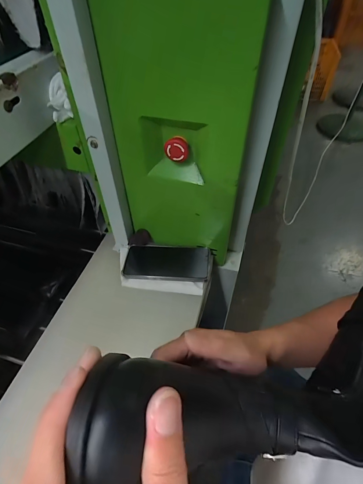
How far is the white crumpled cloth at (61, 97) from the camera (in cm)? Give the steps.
Edges: (52, 76), (65, 120)
Physical span ~ 6.9 cm
Span in pixels = sqrt((65 - 52)**2 + (120 - 76)**2) = 46 px
Focal length ~ 280 px
Depth = focal length * physical span / span in pixels = 280 * 6.9 / 46 = 42.0 cm
